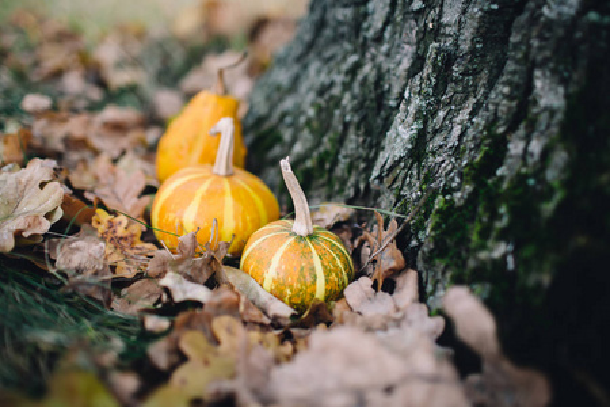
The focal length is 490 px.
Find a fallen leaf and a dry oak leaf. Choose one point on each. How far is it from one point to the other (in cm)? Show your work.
Fallen leaf: at (83, 263), depth ≈ 33.7 cm
Dry oak leaf: at (191, 261), depth ≈ 33.8 cm
Offset in the image plane ≈ 7.5 cm
Depth offset = 33.8 − 33.7 = 0.1 cm
Straight-line distance = √(offset in the image plane² + depth offset²) = √(7.5² + 0.1²) = 7.5 cm
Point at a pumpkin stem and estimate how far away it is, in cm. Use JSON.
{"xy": [297, 200], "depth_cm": 36.3}
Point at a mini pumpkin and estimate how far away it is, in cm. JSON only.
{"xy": [297, 255], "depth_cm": 34.8}
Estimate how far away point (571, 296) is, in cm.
24.6
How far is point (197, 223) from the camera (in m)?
0.385
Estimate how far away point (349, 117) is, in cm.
43.2
